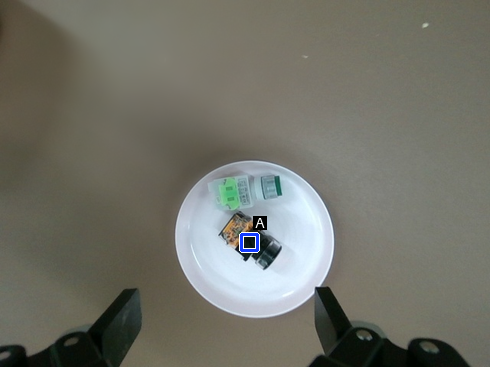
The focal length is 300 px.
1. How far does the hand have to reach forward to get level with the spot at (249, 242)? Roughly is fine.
About 16 cm
